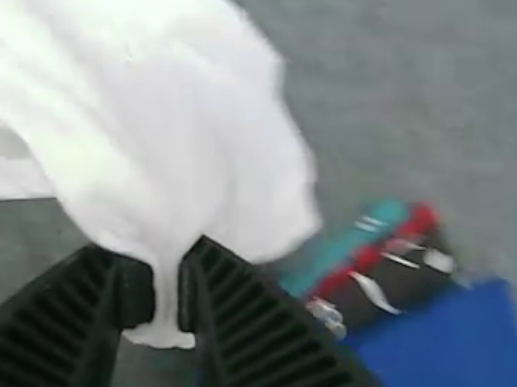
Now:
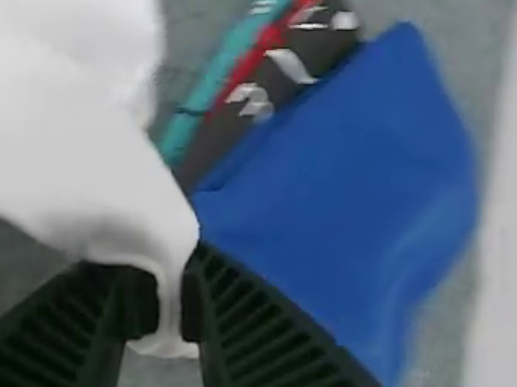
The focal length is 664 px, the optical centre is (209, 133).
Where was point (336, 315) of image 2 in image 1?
out of view
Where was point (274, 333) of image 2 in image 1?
on the gripper
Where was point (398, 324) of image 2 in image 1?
out of view
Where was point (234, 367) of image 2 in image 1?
on the gripper
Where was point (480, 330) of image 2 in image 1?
out of view
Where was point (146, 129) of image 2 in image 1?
hidden
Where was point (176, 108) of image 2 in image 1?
hidden
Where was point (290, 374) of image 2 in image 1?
on the gripper
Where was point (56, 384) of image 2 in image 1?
on the gripper
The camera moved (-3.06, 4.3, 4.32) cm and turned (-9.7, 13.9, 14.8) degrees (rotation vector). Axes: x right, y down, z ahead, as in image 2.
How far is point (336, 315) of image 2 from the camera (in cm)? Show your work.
Match in image 1: out of view, so can't triangulate
Estimated depth: about 28.9 cm
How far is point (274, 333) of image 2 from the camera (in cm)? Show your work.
Match in image 1: it moves with the camera, so can't triangulate
Estimated depth: about 10.2 cm
